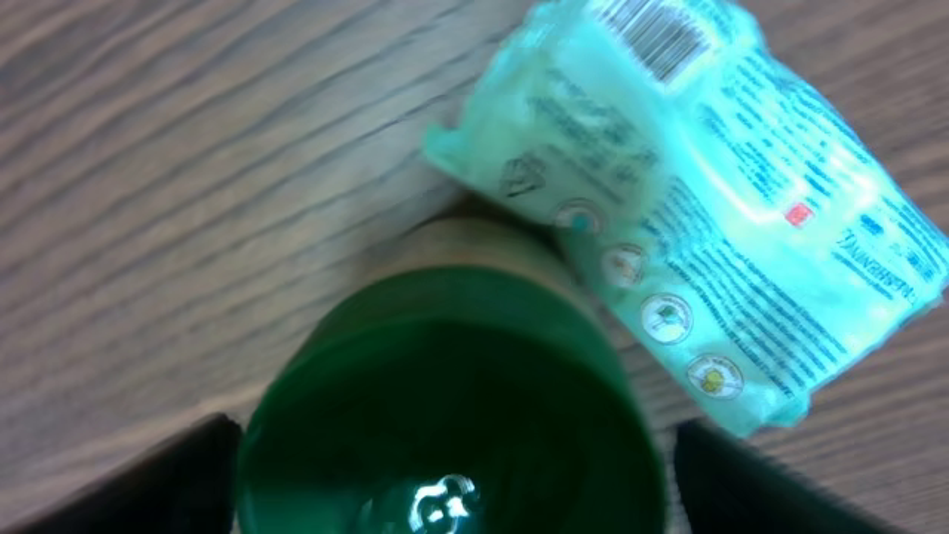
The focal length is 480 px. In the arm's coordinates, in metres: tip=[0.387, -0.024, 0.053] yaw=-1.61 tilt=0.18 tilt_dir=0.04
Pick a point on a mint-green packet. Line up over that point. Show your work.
Mint-green packet: pixel (644, 134)
Spot straight below the gripper: (469, 441)
Error right in the image ≈ 0.040 m
Error up in the image ≈ 0.060 m
Image right, in the arm's axes = (cos(yaw), sin(yaw)) = (cos(-1.61), sin(-1.61)) = (-0.039, -0.999)
Image up, in the arm's axes = (-sin(yaw), cos(yaw)) = (0.999, -0.039)
Move = error right × image right + error up × image up = 0.040 × (-0.039, -0.999) + 0.060 × (0.999, -0.039) = (0.058, -0.042) m
New position = tip + move = (0.387, -0.024) + (0.058, -0.042) = (0.445, -0.066) m
Length of the move = √(0.058² + (-0.042)²) = 0.072 m
Lined up before moving (within 0.02 m)? 0.072 ≥ 0.02, so no
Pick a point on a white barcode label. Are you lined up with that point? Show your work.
White barcode label: pixel (660, 31)
Spot straight below the gripper: (469, 441)
Error right in the image ≈ 0.043 m
Error up in the image ≈ 0.083 m
Image right, in the arm's axes = (cos(yaw), sin(yaw)) = (cos(-1.61), sin(-1.61)) = (-0.039, -0.999)
Image up, in the arm's axes = (-sin(yaw), cos(yaw)) = (0.999, -0.039)
Move = error right × image right + error up × image up = 0.043 × (-0.039, -0.999) + 0.083 × (0.999, -0.039) = (0.081, -0.046) m
New position = tip + move = (0.387, -0.024) + (0.081, -0.046) = (0.468, -0.070) m
Length of the move = √(0.081² + (-0.046)²) = 0.093 m
Lined up (within 0.02 m)? 0.093 ≥ 0.02, so no
